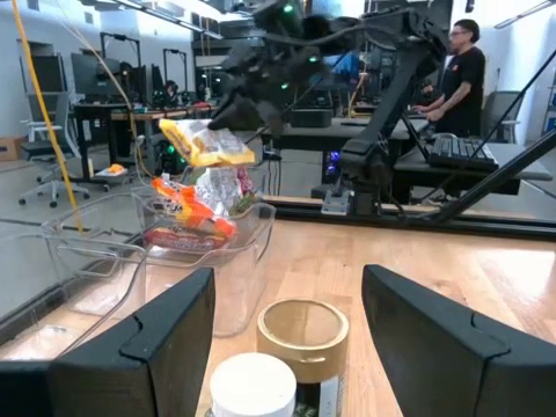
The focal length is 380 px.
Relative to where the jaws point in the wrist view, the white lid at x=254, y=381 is 9.1 cm down.
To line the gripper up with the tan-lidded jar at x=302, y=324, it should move 2.4 cm right and 10.1 cm down.
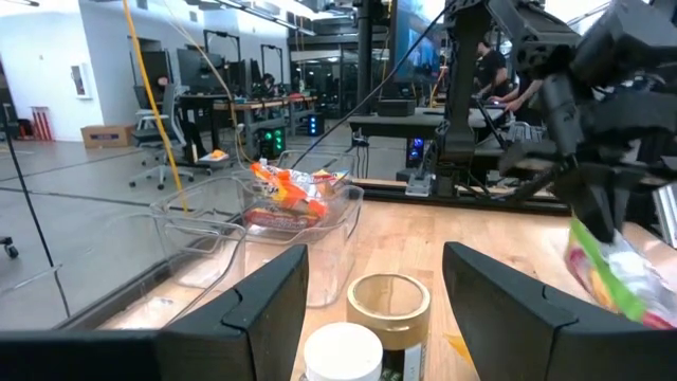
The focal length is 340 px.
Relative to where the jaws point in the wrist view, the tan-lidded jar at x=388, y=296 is 10.1 cm down.
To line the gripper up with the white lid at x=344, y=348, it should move 0.9 cm left and 9.1 cm down.
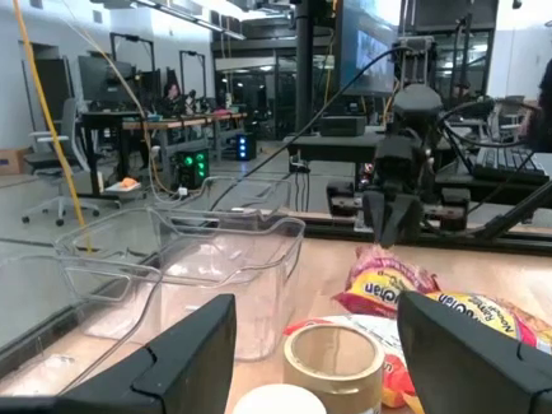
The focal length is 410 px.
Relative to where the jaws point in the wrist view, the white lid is 8.9 cm down.
